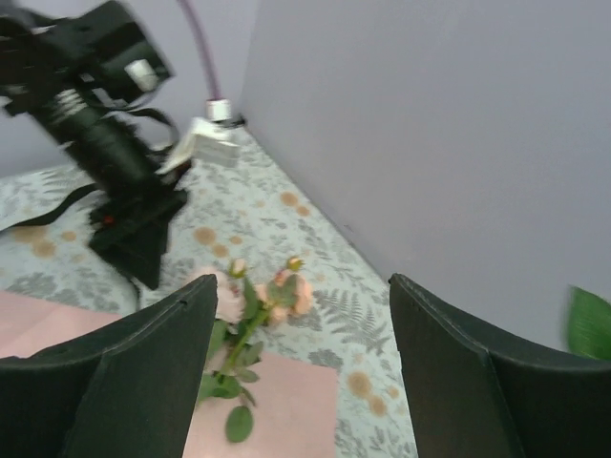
1. Can you tell how far the surface at (242, 192) is from the camera?
76.3 centimetres
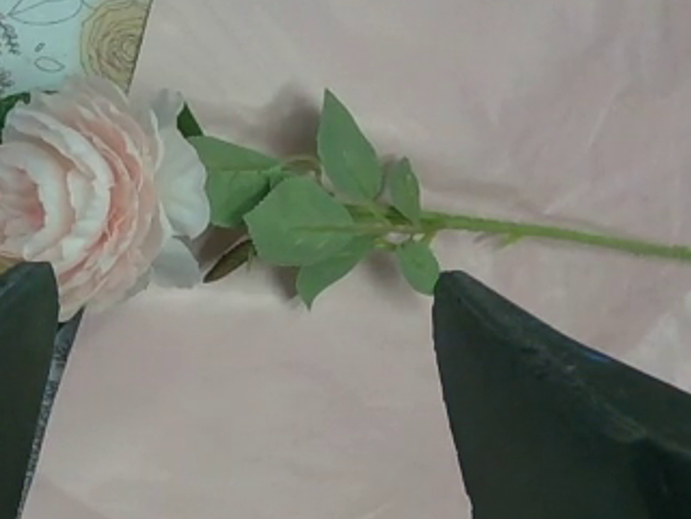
2. Can you tell how far the surface at (538, 40) is from the camera?
38.8 centimetres
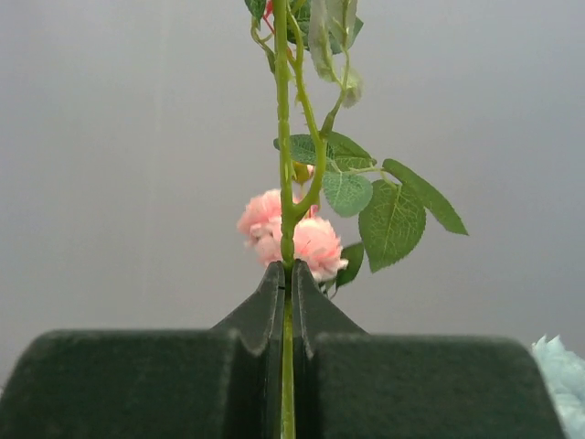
3. Can you tell how far the surface at (125, 130) is from the camera?
66.1 centimetres
